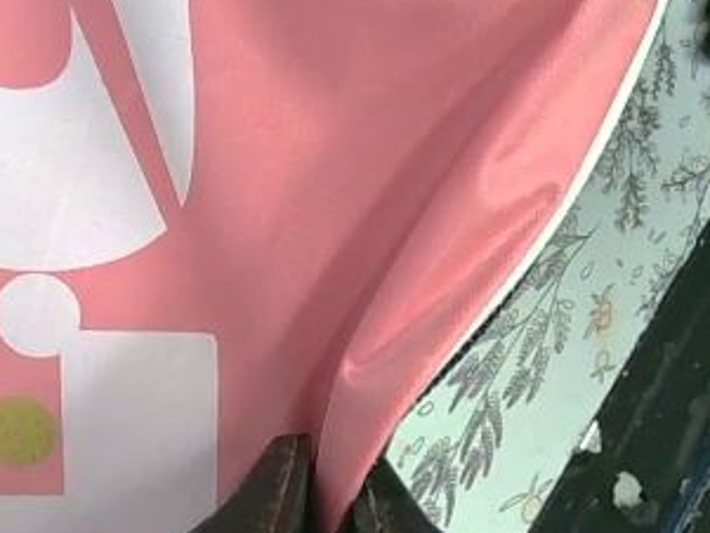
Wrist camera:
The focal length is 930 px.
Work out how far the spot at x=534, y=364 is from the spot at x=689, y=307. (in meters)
Approximately 0.077 m.

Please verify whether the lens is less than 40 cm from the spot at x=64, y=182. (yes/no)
Yes.

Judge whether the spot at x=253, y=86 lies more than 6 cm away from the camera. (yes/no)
Yes.

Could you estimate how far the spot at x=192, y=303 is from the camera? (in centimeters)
Approximately 14.5 cm.

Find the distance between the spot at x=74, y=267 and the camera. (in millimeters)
Approximately 145 mm.

